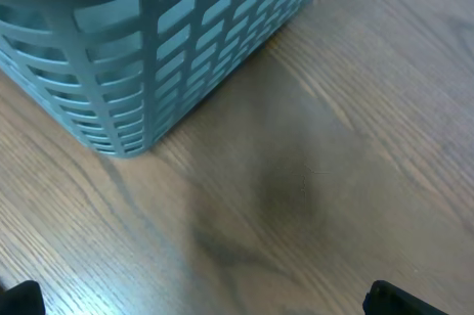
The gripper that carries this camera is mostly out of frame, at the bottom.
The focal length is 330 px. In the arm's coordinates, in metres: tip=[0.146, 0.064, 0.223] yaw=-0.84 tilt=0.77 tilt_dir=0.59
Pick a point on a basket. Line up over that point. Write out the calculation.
Basket: pixel (116, 61)
Going straight down, the gripper lands at: (168, 293)
Offset right in the picture ≈ -0.038 m
Offset up in the picture ≈ 0.106 m
Picture right, in the arm's axes = (cos(yaw), sin(yaw)) = (cos(-0.84), sin(-0.84)) = (0.667, -0.745)
Picture up, in the arm's axes = (-sin(yaw), cos(yaw)) = (0.745, 0.667)
Move = offset right × picture right + offset up × picture up = -0.038 × (0.667, -0.745) + 0.106 × (0.745, 0.667) = (0.054, 0.099) m
New position = tip + move = (0.146, 0.064) + (0.054, 0.099) = (0.200, 0.163) m
Distance to move = √(0.054² + 0.099²) = 0.113 m
Lined up already (within 0.02 m)? 0.113 ≥ 0.02, so no
